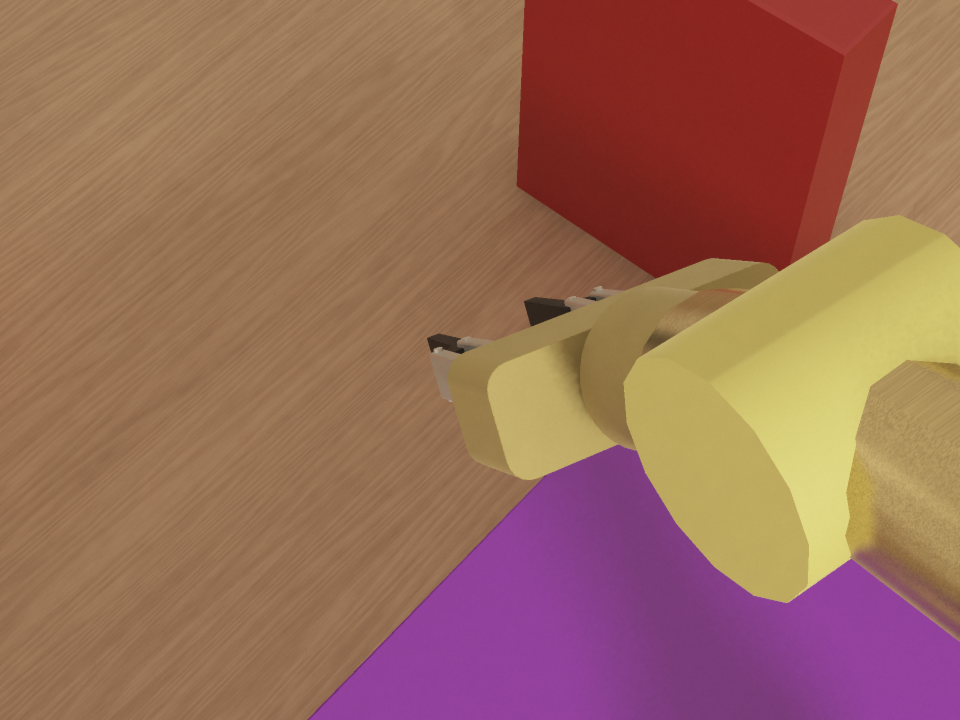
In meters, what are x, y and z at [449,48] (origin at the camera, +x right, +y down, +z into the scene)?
(-0.043, -0.437, 2.392)

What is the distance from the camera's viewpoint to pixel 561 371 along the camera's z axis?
0.698 meters

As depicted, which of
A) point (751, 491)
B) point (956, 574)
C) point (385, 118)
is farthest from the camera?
point (385, 118)

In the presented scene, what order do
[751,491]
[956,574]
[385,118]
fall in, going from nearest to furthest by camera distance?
[956,574] < [751,491] < [385,118]

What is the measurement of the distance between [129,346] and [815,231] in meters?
0.840

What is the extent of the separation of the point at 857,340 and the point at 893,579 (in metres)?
0.078

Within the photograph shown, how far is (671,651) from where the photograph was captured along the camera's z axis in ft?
3.862

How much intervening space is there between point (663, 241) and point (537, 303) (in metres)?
1.265

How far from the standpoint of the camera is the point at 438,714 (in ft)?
3.771

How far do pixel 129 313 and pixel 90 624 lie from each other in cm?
42.5

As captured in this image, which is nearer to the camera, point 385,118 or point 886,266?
point 886,266

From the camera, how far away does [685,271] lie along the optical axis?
756mm

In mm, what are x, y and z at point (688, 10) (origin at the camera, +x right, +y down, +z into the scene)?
(219, -367, 1790)

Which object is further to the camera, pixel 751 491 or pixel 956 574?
pixel 751 491

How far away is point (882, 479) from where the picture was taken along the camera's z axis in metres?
0.541

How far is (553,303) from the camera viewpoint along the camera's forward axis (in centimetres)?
84.4

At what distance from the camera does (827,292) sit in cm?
57.5

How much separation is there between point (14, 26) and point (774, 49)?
46.37 inches

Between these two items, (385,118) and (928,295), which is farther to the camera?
(385,118)

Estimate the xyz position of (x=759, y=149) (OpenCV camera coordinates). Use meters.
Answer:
(0.305, -0.229, 1.859)

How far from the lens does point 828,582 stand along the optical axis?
1208 millimetres

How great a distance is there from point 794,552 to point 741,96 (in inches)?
51.99

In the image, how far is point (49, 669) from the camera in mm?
1860
